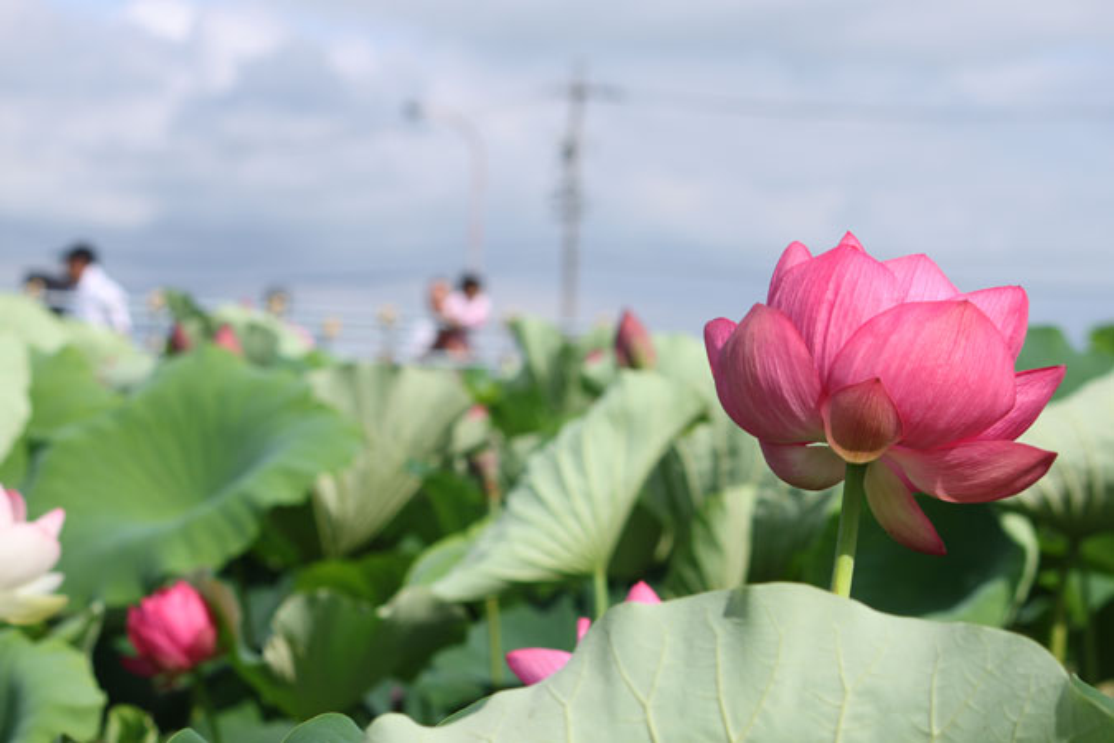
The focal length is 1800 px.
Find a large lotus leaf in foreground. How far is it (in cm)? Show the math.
Pixel: (184, 471)
Endpoints: (61, 537), (316, 402)
Size in pixels = √((316 - 61)² + (537 - 402)²) = 289 px
True size ≈ 35.2 cm
Distance from the camera = focal length × true size / size in pixels = 1800 × 35.2 / 289 = 219.2 cm
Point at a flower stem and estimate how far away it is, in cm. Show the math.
Pixel: (849, 530)
Endpoints: (840, 595), (857, 464)
Size in pixels = √((857 - 840)² + (595 - 464)²) = 132 px
True size ≈ 7.7 cm
Distance from the camera = focal length × true size / size in pixels = 1800 × 7.7 / 132 = 105.0 cm
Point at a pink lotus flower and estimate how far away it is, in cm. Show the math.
Pixel: (883, 382)
Endpoints: (712, 322), (1055, 454)
Size in pixels = √((1055 - 712)² + (454 - 322)²) = 368 px
True size ≈ 21.6 cm
Distance from the camera = focal length × true size / size in pixels = 1800 × 21.6 / 368 = 105.7 cm
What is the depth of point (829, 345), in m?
1.070
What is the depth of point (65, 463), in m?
2.105
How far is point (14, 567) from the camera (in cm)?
135.8
